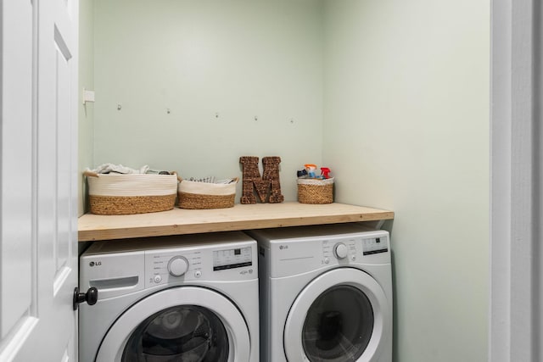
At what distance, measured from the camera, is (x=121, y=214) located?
1.41m

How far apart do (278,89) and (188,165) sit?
797 mm

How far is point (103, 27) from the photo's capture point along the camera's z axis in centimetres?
171

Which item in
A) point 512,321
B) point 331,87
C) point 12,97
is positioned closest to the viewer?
point 512,321

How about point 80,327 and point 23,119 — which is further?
point 80,327

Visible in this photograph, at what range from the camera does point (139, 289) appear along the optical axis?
1099mm

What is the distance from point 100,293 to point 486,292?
4.48 ft

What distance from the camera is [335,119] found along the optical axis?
203 cm

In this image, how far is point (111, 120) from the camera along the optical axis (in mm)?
1726

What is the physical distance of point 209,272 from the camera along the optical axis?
119cm

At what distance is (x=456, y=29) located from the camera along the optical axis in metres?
1.19

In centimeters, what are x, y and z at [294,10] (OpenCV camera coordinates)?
(16, -119, 213)

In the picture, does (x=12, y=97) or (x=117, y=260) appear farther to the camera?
(x=117, y=260)

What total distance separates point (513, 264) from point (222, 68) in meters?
1.90

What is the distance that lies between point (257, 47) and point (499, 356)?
2039 mm

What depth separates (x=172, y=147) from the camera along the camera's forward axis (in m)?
1.85

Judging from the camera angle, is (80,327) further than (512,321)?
Yes

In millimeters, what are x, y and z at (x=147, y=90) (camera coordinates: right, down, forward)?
(-729, -533, 1794)

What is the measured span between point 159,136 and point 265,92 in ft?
2.45

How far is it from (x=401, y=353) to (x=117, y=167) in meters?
1.66

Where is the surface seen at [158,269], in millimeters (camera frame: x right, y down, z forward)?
(-418, 326, 1129)

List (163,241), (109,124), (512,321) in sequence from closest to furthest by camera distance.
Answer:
(512,321)
(163,241)
(109,124)

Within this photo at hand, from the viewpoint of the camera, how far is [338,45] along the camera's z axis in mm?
1979
